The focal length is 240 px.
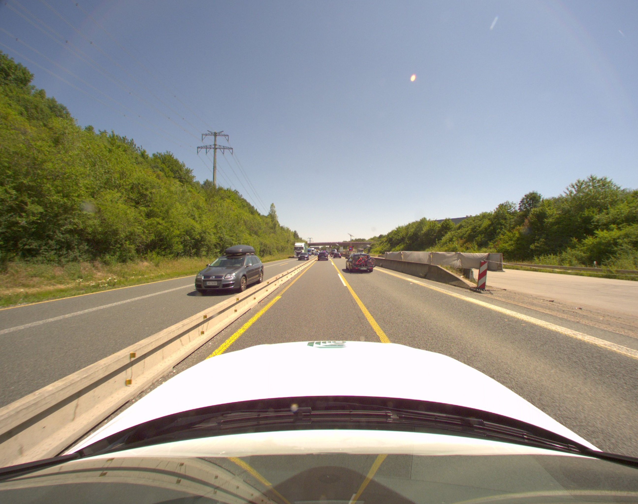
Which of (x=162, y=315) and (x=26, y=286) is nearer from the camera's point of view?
(x=162, y=315)

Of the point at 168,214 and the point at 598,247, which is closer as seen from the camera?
the point at 168,214

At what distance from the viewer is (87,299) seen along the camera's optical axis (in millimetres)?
8080

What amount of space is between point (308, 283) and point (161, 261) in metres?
13.5

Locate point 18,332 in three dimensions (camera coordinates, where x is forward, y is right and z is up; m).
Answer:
(4.72, -6.03, -1.59)

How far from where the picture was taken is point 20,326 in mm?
5076

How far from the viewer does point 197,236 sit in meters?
23.4

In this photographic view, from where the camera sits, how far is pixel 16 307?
277 inches

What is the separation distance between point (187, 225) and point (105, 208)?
859 cm

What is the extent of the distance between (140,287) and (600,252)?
126 feet

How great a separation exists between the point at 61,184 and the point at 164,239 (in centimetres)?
768

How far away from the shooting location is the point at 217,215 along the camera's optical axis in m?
36.3

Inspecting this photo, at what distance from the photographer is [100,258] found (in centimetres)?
1416

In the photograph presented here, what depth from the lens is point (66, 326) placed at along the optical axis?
503 cm

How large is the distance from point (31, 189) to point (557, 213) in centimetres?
5219

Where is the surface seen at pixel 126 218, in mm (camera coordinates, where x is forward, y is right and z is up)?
(14332, -11825, 1879)

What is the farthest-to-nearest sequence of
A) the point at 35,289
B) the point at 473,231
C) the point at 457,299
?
the point at 473,231 → the point at 35,289 → the point at 457,299

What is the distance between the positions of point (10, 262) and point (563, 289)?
2487cm

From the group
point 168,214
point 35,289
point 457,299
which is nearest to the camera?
point 457,299

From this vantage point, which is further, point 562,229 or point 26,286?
point 562,229

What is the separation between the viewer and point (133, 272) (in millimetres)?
14374

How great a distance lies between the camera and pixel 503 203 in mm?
47625

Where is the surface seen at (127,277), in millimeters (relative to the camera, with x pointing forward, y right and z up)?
(13853, -11349, -1560)
